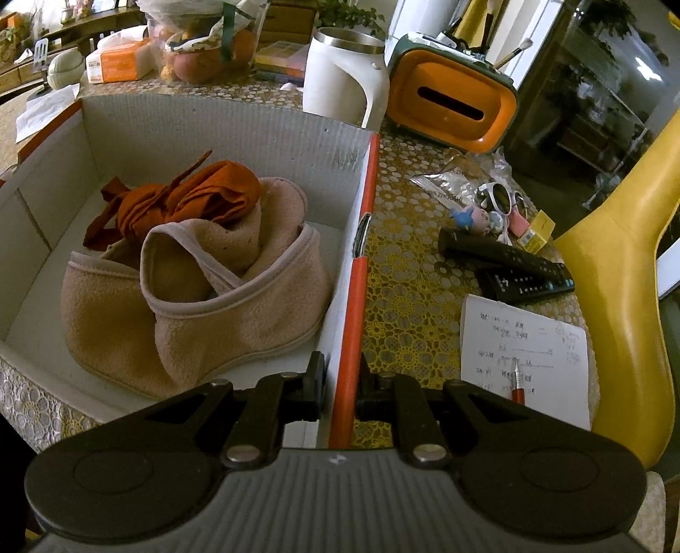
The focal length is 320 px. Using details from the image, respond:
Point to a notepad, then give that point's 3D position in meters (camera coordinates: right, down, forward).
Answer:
[527, 362], at (0.180, 0.074, 0.256)

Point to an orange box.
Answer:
(450, 101)

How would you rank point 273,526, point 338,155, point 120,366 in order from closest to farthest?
point 273,526, point 120,366, point 338,155

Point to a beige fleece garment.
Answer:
[204,297]

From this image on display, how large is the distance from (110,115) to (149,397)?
23.6cm

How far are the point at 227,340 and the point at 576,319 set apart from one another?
38.2 cm

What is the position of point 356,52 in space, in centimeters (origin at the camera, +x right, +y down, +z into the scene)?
(2.2, -25.9, 28.7)

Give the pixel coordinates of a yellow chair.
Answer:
[616,277]

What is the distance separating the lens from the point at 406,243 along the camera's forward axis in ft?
1.000

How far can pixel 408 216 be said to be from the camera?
0.328m

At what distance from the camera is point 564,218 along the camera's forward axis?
159.3 centimetres

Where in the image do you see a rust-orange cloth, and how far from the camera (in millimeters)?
(186, 199), 178 millimeters

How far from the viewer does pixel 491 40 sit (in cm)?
102.2

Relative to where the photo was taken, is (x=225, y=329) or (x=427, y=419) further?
(x=225, y=329)

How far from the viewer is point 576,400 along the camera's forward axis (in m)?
0.245

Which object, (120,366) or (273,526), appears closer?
(273,526)

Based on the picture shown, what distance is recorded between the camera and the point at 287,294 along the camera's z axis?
187 mm

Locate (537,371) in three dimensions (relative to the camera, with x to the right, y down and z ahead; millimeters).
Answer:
(192, 84, 253)

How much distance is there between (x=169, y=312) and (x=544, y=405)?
313 millimetres

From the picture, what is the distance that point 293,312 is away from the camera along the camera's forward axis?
194 mm

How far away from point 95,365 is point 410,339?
9.07 inches

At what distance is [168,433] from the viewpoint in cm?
5.7
